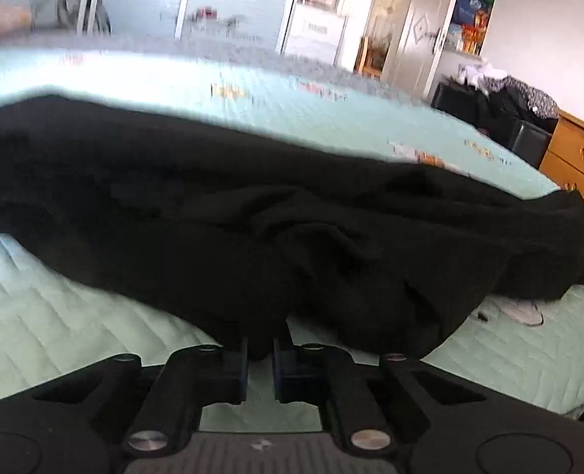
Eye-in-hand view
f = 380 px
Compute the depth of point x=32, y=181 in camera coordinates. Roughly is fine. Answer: Approx. 0.17 meters.
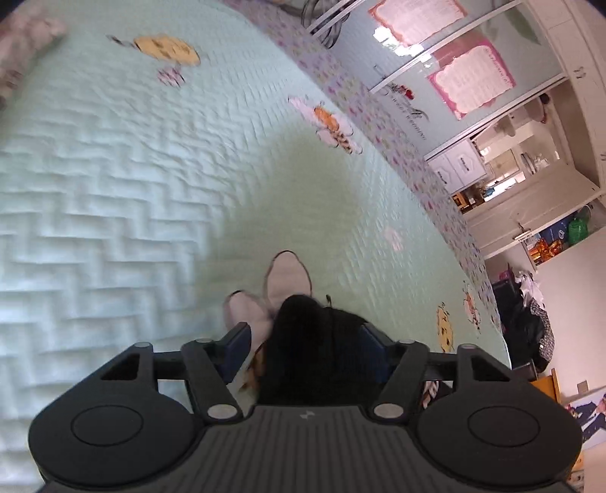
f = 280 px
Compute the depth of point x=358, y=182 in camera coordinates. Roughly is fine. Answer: Approx. 0.43 meters.
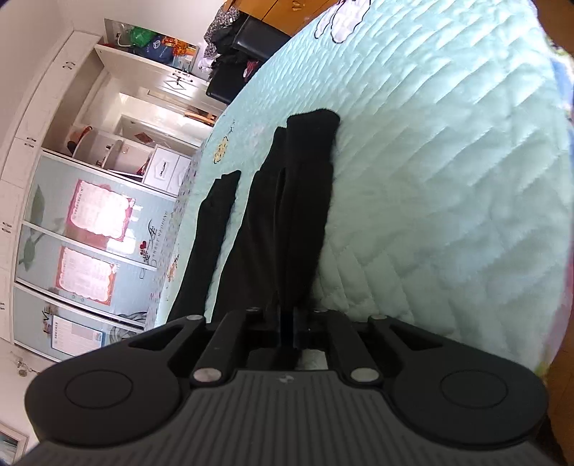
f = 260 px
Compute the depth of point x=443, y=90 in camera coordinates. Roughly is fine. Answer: Approx. 0.13 meters.
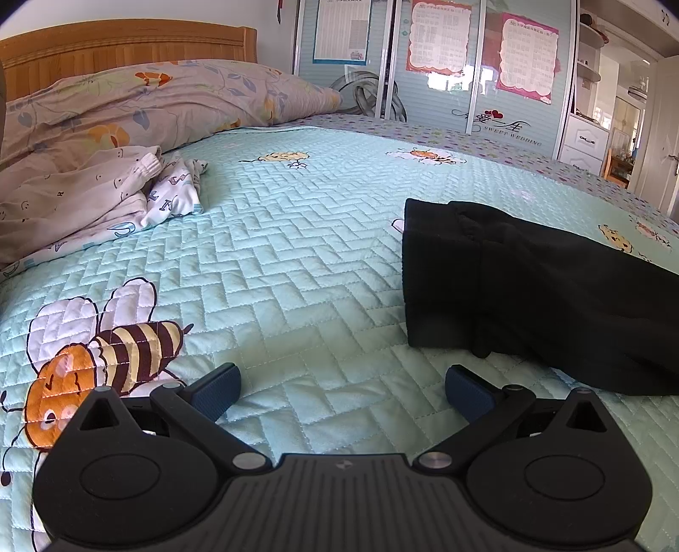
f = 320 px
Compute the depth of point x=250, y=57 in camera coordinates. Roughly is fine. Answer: Approx. 1.38 meters.
